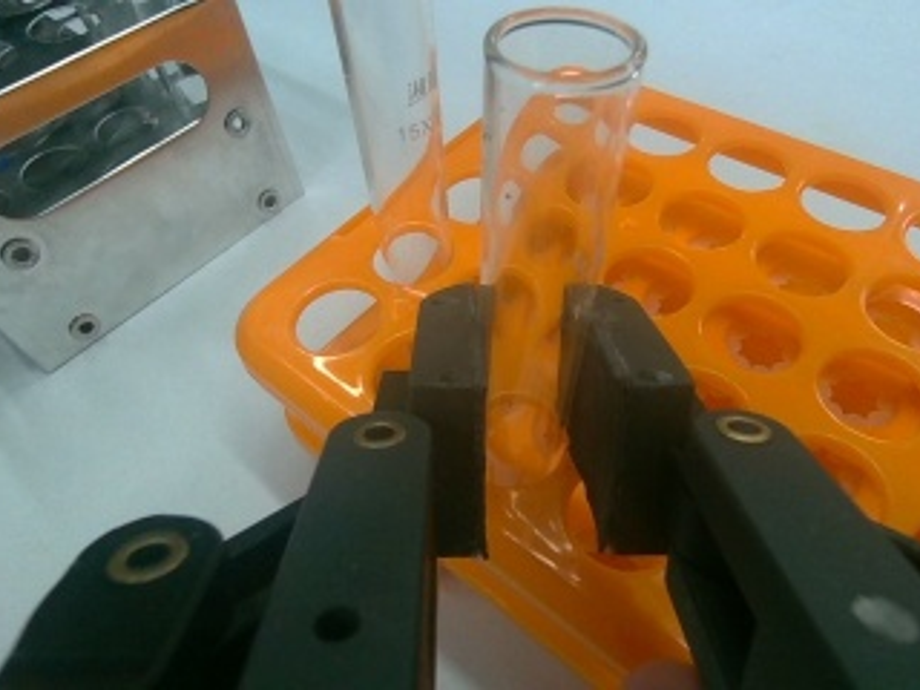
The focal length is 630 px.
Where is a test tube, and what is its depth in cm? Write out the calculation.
Position in the image: (383, 113)
Edge pixels: (359, 144), (442, 132)
Size in the image = sqrt((442 - 359)^2 + (144 - 132)^2) = 84 px
True size: about 1.4 cm
Distance = focal length * true size / size in the image = 630 * 1.4 / 84 = 10.5 cm
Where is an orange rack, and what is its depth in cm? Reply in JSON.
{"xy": [855, 294], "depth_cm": 11.9}
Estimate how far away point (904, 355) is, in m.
0.110
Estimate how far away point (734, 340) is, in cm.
11.9
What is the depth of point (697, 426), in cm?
7.5
